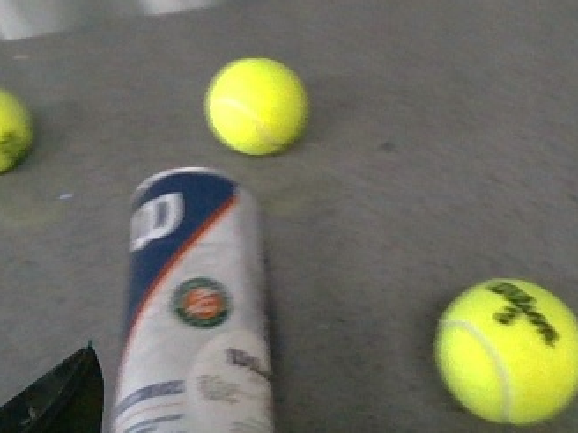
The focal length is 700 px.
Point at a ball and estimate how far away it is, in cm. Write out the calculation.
Location: (510, 340)
Opposite edges: (511, 280), (511, 423)
Span in the image = 423 - 280 = 143 px
Physical span ≈ 6.5 cm
Distance from the camera = focal length * physical span / span in the image = 700 * 6.5 / 143 = 31.8 cm
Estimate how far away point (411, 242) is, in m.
0.427
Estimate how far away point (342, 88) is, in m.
0.548
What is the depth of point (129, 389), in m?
0.309
